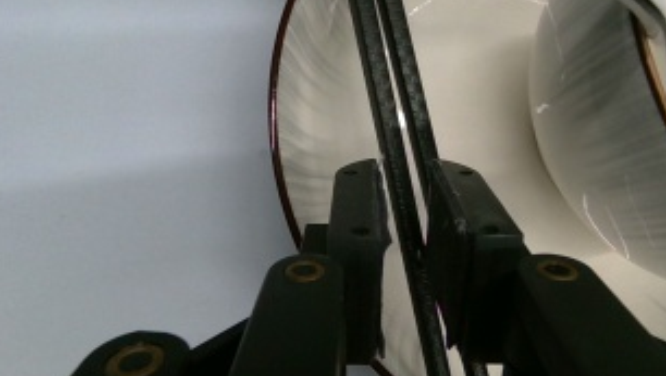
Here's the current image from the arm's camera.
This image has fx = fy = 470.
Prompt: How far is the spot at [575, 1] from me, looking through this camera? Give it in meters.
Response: 0.104 m

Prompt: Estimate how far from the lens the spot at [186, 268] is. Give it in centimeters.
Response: 12.9 cm

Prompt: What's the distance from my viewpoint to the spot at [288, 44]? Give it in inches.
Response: 4.7 in

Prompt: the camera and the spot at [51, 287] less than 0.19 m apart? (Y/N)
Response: Y

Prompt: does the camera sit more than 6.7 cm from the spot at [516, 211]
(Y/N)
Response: Y

